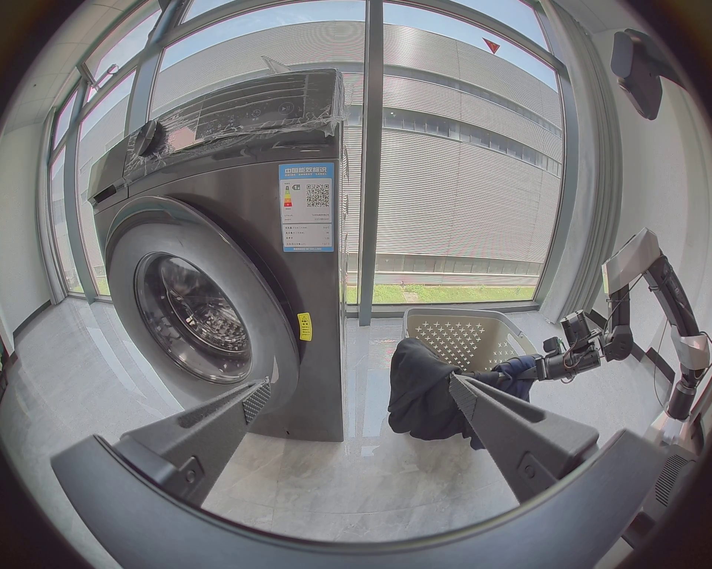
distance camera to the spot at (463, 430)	0.39 m.
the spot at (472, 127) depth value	0.77 m.
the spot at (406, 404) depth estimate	0.39 m.
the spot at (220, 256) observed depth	0.21 m.
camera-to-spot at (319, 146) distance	0.19 m.
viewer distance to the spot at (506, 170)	0.88 m.
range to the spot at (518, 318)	1.15 m.
